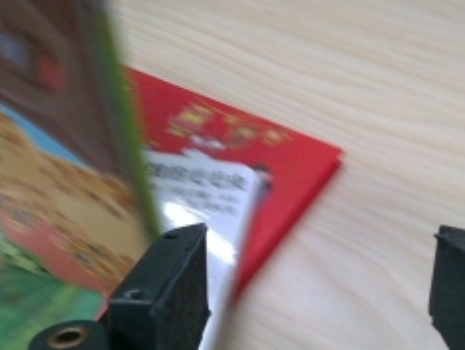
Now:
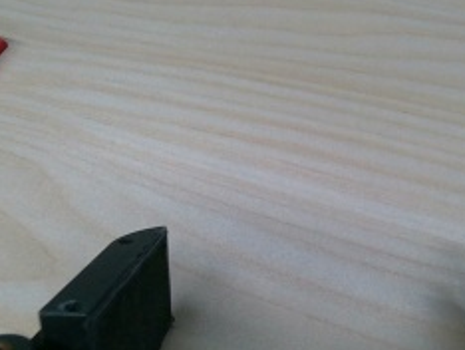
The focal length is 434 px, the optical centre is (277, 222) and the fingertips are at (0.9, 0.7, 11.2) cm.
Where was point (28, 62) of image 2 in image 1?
[359, 182]
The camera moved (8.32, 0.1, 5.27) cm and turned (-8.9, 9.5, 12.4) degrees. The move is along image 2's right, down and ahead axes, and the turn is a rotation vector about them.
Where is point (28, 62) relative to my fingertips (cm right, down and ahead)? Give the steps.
Match in image 1: (359, 182)
Lens distortion: small
With the camera's turn undone = (359, 182) rotated by (8.9, -9.5, -12.4) degrees = (270, 105)
Shift in x = 270 - 28 = 242 px
Pixels from centre = 270 - 277 = -7 px
Depth = (focal length × move right - pixels from centre × move ahead) / shift = (434 × 8.32 - (-7) × 5.27) / 242 = (3610.88 - (-36.89)) / 242 = 3647.77 / 242 = 15.1 cm
Right of the camera = (x - centre x) × depth / focal length = (28 - 277) × 15.1 / 434 = -8.7 cm
Down from the camera = (y - centre y) × depth / focal length = (62 - 222) × 15.1 / 434 = -5.6 cm
Offset = (right, down, depth) - fingertips = (-8.7, -5.6, 15.1) - (0.9, 0.7, 11.2) = (-9.6, -6.3, 3.9) cm
Between the fingers? no
